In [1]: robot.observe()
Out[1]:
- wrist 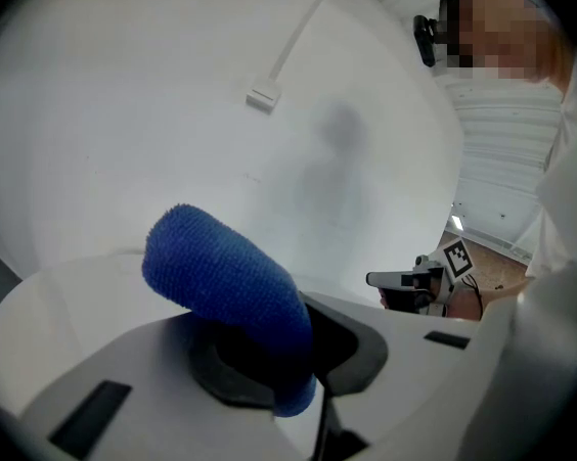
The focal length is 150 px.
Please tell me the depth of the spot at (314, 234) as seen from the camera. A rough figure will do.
62 centimeters
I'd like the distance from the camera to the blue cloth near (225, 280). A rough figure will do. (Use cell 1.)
6 centimeters
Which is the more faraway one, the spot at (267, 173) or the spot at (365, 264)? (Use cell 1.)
The spot at (365, 264)
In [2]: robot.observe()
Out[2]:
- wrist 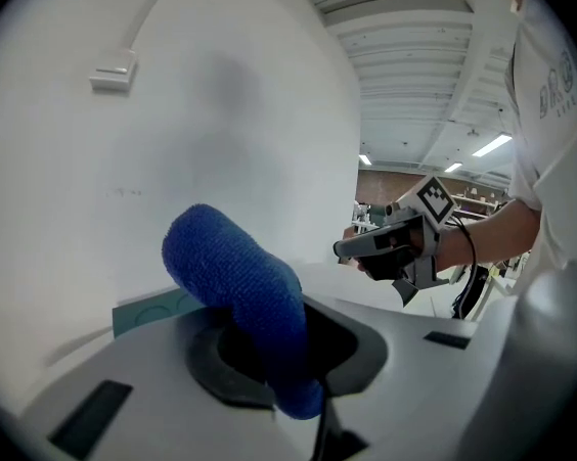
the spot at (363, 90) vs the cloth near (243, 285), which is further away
The spot at (363, 90)
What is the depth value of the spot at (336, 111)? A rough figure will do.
93 centimeters
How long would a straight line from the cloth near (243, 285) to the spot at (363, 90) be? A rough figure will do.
269 centimeters
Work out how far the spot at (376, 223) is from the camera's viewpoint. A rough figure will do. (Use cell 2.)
330 centimeters
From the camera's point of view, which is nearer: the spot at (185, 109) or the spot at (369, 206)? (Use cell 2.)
The spot at (185, 109)
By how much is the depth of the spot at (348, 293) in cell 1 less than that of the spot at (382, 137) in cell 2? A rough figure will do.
225 centimeters
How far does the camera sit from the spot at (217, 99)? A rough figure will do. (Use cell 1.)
34 centimeters
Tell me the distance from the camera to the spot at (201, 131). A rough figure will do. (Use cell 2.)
32 centimeters
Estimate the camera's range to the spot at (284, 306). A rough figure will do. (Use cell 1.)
6 centimeters
